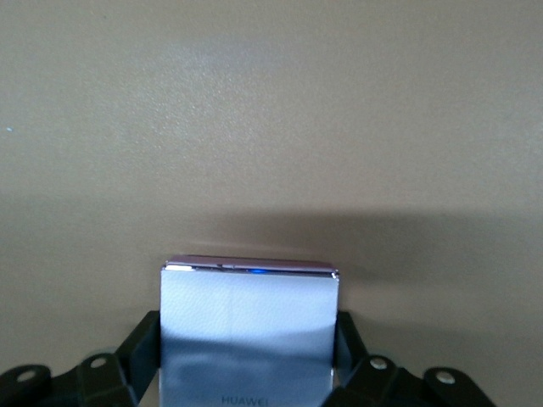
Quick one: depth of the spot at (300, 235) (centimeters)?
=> That's 15.0 cm.
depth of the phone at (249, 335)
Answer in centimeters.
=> Its depth is about 13.7 cm.
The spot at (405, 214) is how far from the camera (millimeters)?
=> I'd say 146 mm.
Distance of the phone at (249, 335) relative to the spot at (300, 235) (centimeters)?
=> It's about 4.8 cm.
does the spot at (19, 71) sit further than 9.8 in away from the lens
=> No.
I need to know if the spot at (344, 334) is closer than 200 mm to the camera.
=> Yes.
